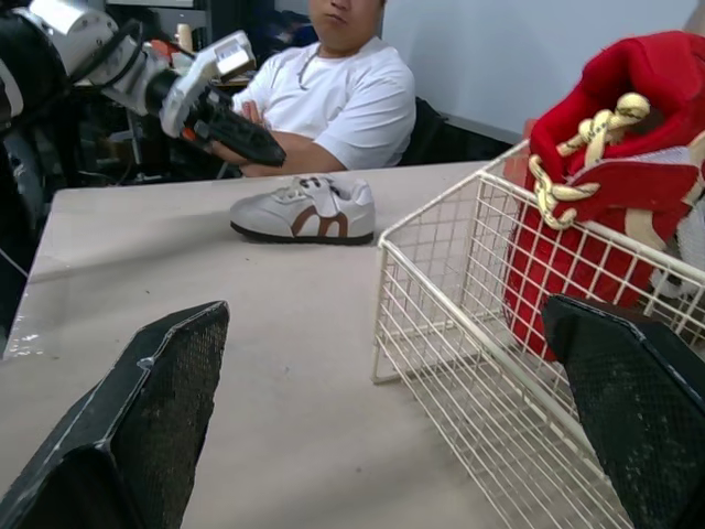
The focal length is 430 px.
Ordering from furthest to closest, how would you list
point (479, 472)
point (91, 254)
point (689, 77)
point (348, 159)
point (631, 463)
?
point (348, 159) > point (91, 254) > point (479, 472) > point (689, 77) > point (631, 463)

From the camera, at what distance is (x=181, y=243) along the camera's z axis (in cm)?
45.4

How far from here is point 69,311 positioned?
1.133 feet

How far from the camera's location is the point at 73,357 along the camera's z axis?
0.983 ft

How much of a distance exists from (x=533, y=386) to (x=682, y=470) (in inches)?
3.65

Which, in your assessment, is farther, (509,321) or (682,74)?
(509,321)

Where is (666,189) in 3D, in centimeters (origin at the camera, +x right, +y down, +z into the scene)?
(12.5, -3.2, 16.7)

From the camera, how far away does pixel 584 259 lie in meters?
0.190

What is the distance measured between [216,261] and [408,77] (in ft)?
2.224

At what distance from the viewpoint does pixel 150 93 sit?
1.305 feet

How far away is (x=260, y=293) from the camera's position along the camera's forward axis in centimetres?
38.0

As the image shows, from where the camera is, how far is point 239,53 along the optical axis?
412 millimetres

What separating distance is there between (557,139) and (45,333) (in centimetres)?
36.4

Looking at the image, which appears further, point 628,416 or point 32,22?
point 32,22

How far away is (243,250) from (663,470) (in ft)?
1.363

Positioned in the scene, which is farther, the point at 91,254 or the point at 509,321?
the point at 91,254

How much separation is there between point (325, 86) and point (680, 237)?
2.770 feet

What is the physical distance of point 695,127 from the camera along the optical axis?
16.0 centimetres

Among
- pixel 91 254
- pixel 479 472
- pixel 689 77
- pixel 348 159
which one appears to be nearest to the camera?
pixel 689 77

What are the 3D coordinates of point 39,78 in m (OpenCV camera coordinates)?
(-0.238, -0.146, 0.326)

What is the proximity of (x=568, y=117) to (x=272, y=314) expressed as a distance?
253 millimetres

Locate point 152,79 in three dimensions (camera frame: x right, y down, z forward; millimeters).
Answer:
(-183, -174, 394)

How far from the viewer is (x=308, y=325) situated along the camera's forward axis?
13.52 inches
